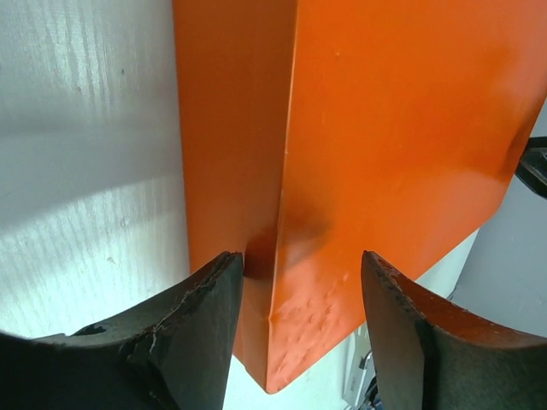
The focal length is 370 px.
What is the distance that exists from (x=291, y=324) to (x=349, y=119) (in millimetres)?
93

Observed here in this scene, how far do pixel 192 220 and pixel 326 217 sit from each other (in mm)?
69

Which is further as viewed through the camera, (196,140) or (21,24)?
(196,140)

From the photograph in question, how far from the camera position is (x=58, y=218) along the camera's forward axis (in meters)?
0.146

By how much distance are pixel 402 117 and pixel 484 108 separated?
0.102m

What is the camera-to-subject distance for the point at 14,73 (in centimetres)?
11.9

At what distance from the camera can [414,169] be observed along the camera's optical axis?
18.8 cm

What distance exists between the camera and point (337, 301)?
0.619 feet

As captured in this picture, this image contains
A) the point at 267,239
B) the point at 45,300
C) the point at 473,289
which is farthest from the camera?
the point at 473,289

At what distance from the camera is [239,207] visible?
0.146 meters

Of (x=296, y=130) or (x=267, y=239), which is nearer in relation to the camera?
(x=296, y=130)

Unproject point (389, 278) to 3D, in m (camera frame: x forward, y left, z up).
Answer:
(0.104, -0.033, -0.021)

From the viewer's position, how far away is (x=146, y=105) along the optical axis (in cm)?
15.0

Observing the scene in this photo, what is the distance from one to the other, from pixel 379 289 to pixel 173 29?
12.1cm

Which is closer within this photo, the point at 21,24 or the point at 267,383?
the point at 21,24

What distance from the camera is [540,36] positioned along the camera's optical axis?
23.8cm

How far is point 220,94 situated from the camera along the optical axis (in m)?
0.134

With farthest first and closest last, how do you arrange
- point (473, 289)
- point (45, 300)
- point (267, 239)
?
1. point (473, 289)
2. point (45, 300)
3. point (267, 239)

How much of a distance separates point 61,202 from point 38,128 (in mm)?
29

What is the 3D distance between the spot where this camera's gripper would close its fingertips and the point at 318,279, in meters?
0.023

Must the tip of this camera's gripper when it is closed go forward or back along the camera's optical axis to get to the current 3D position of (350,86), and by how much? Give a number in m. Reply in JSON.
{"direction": "back", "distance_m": 0.024}

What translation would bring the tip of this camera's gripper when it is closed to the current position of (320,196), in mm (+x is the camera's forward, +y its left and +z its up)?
(-10, -7, 23)

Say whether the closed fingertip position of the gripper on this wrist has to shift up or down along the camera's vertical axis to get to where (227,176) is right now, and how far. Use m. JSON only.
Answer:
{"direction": "up", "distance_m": 0.031}

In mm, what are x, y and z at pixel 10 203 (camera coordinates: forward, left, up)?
(133, 89, 0)

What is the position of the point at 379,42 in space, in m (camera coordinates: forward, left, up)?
(0.125, -0.037, 0.056)

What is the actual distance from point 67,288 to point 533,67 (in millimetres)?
322

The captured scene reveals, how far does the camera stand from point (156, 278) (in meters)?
0.192
